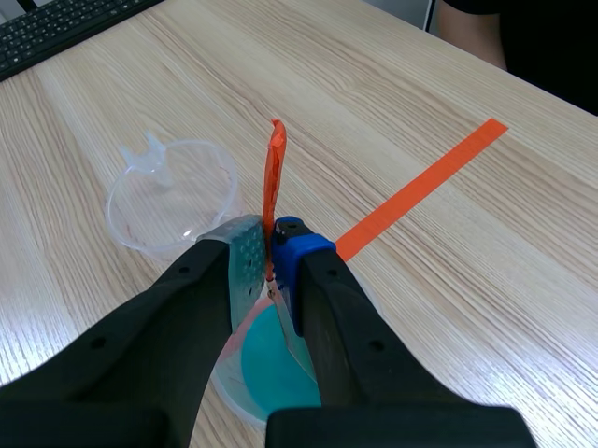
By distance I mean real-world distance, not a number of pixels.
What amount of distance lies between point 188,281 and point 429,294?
233mm

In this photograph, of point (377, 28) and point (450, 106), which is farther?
point (377, 28)

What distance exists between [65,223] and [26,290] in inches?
2.83

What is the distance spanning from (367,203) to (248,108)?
185 millimetres

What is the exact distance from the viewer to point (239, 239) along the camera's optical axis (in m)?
0.110

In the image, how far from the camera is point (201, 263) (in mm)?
92

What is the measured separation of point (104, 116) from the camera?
0.443m

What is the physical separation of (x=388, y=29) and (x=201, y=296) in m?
0.460

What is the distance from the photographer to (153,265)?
32.7 centimetres

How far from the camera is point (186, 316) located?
0.081m

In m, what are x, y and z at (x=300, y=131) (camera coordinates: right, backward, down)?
(-0.004, -0.383, -0.095)

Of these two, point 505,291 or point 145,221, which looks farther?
point 145,221

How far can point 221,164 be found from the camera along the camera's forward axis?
0.290 metres

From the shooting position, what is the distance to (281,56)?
45.1 centimetres

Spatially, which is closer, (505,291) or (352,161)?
(505,291)

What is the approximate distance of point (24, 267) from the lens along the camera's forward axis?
346 mm

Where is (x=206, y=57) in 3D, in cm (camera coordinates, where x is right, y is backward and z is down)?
(-12.7, -47.2, -21.5)
